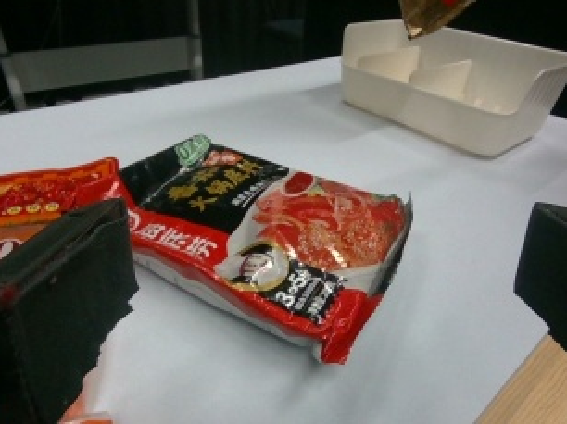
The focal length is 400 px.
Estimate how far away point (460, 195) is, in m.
0.347
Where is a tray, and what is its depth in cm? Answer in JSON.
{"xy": [469, 119], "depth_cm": 39.7}
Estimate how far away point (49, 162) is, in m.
0.352
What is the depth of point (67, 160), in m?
0.357
